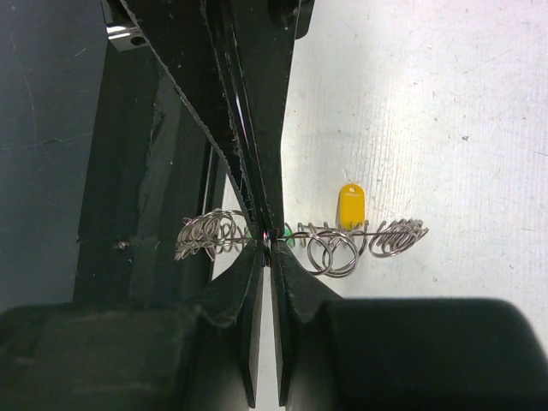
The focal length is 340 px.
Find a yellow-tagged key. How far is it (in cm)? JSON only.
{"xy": [353, 194], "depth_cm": 31.5}
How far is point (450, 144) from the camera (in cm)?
30.7
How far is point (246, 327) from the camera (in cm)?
7.4
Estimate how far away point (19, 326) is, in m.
0.03
